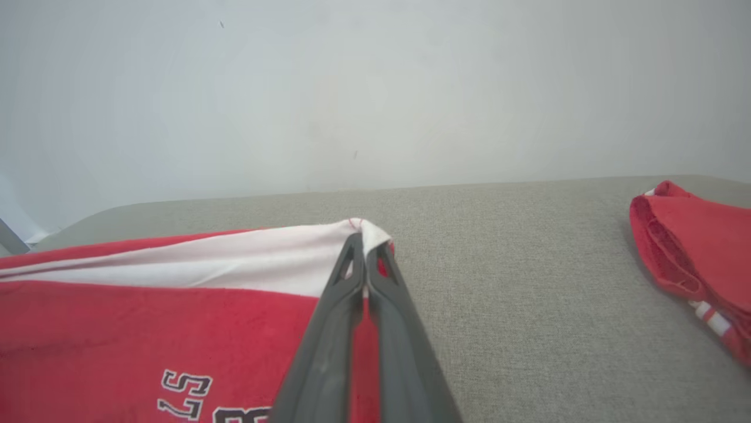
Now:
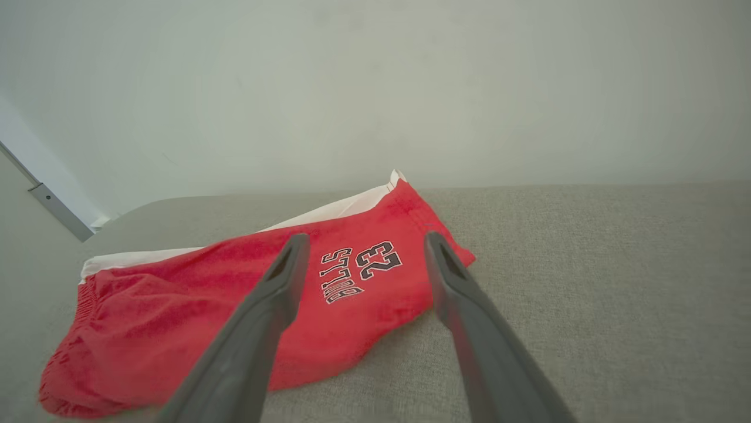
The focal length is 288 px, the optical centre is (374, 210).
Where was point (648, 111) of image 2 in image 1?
[572, 123]
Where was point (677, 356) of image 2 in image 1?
[599, 264]
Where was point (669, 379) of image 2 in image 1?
[595, 276]
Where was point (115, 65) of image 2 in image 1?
[115, 96]
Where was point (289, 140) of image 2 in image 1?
[283, 160]
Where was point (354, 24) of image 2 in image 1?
[343, 62]
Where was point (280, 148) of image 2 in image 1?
[273, 168]
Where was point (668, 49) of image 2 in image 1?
[580, 76]
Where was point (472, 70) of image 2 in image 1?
[438, 96]
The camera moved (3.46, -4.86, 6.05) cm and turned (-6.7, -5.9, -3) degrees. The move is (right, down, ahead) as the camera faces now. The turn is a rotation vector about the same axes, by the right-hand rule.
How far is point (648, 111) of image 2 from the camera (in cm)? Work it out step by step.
Same point in image 1: (572, 123)
Lens distortion: too large to triangulate
Depth by eye ≈ 31.5 cm
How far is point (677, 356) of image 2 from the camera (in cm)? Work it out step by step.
Same point in image 1: (599, 264)
Lens distortion: too large to triangulate
Depth by eye ≈ 13.8 cm
